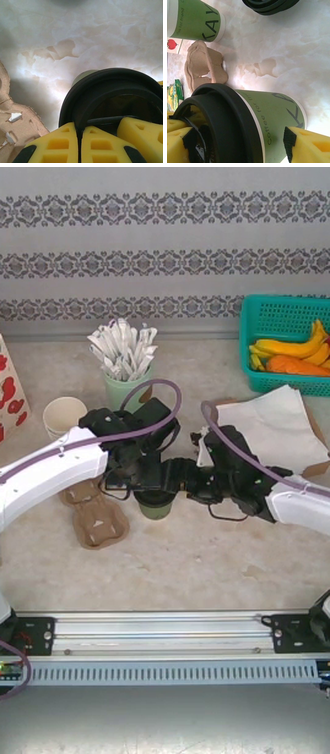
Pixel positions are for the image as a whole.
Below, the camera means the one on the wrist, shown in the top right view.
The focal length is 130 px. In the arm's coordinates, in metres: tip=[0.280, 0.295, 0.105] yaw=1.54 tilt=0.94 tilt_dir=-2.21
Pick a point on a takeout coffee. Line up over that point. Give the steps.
Takeout coffee: pixel (273, 112)
Going straight down, the gripper lands at: (240, 133)
Offset right in the picture ≈ 0.006 m
Offset up in the picture ≈ 0.011 m
Picture right, in the arm's axes = (cos(yaw), sin(yaw)) = (cos(1.54), sin(1.54)) = (0.031, 1.000)
Picture up, in the arm's axes = (-sin(yaw), cos(yaw)) = (-1.000, 0.031)
Move = offset right × picture right + offset up × picture up = 0.006 × (0.031, 1.000) + 0.011 × (-1.000, 0.031) = (-0.011, 0.006) m
New position = tip + move = (0.280, 0.295) + (-0.011, 0.006) = (0.269, 0.301) m
Length of the move = √((-0.011)² + 0.006²) = 0.013 m
Lined up before moving (within 0.02 m)? 0.013 < 0.02, so yes
